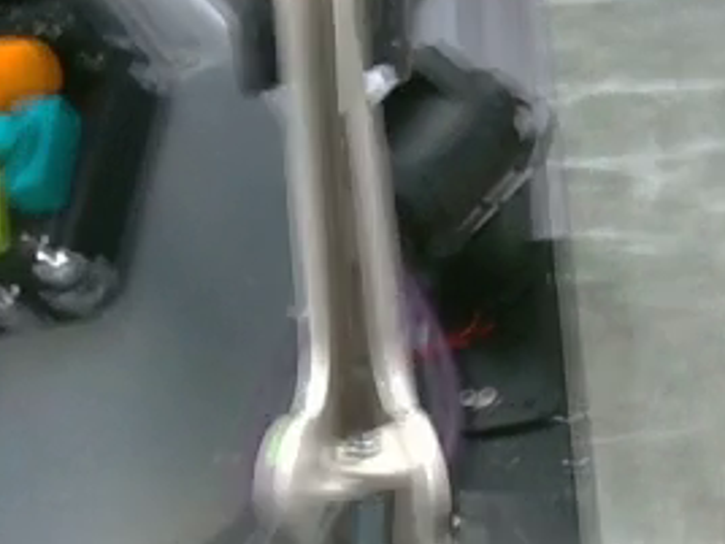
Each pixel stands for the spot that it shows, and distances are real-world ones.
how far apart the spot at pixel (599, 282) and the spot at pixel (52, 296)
Around 13.4 in
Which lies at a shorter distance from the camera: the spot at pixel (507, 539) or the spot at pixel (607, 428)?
The spot at pixel (507, 539)
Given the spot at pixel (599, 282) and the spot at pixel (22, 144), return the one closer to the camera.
The spot at pixel (599, 282)
